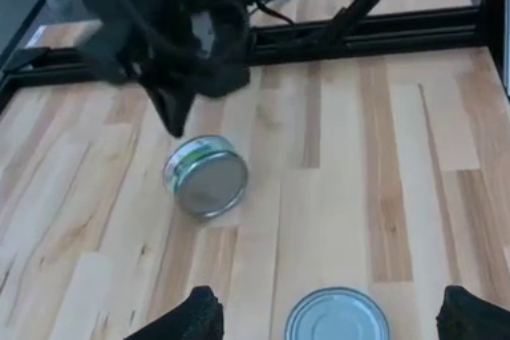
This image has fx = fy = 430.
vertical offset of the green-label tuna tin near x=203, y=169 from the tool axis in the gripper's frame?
Shift 0.032 m down.

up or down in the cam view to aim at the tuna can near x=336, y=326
Down, in the camera frame.

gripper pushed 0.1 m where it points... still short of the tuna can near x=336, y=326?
Yes

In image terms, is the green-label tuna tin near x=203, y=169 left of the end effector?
Yes

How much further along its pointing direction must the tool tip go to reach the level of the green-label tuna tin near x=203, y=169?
0.342 m forward.

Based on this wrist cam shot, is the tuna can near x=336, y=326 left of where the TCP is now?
No

